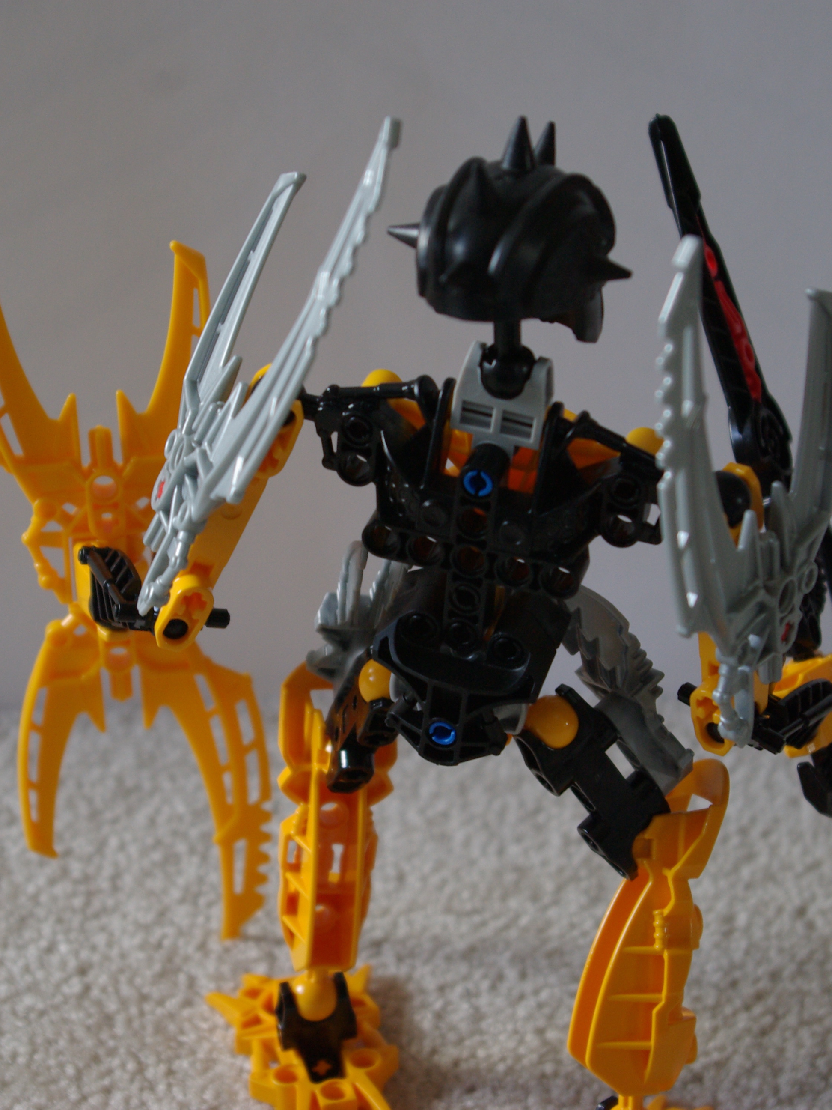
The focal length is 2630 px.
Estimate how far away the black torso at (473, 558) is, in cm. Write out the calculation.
Edges: (452, 378), (452, 764)
Actual size ≈ 6.8 cm
Apparent size = 764 - 378 = 386 px
Depth = focal length * actual size / apparent size = 2630 * 6.8 / 386 = 46.3 cm
